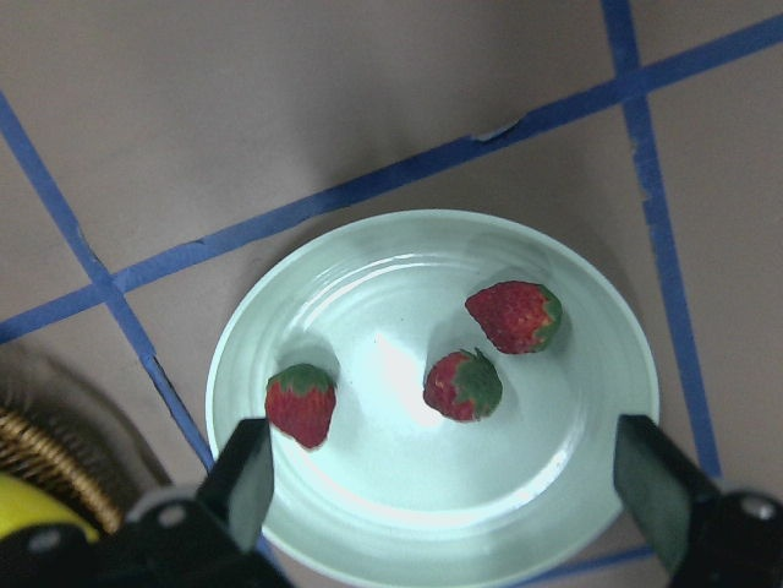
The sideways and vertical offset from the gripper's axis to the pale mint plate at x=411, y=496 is 0.009 m to the left and 0.089 m down.
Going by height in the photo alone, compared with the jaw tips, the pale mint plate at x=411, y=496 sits lower.
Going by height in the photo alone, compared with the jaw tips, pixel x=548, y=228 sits higher.
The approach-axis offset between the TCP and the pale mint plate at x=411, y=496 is 0.111 m.
